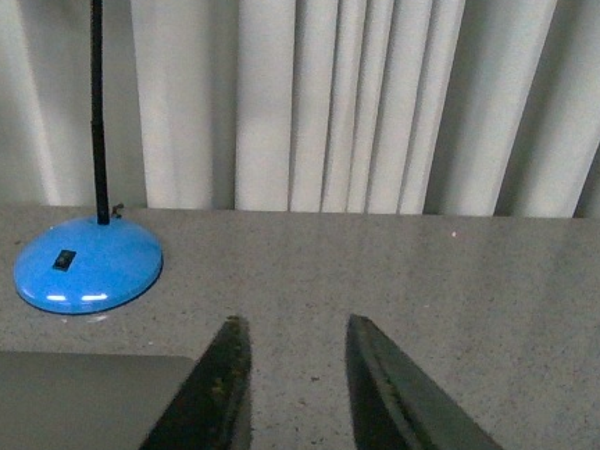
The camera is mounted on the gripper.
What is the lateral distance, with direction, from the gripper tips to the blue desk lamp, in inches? left 5.6 inches
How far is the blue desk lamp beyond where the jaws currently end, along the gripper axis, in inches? around 12.9 inches
